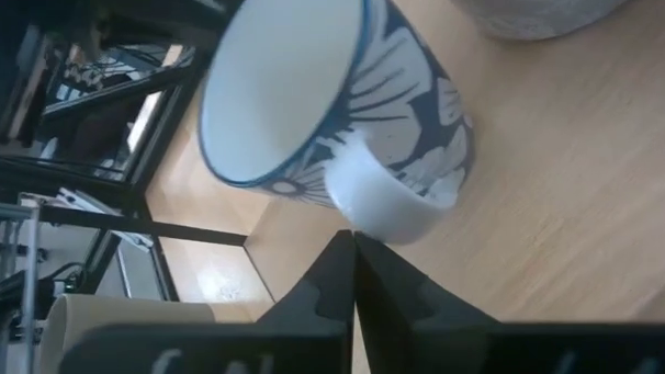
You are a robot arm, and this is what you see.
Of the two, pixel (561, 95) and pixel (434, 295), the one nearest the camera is pixel (434, 295).
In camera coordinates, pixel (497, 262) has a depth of 0.162 m.
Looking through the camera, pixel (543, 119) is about 0.162 m away.
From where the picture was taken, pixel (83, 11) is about 0.133 m away.
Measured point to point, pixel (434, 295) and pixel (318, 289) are 0.022 m apart.
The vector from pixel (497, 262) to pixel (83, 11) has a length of 0.197 m.
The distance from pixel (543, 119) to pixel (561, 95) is 0.012 m.
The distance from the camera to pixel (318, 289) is 0.069 m.
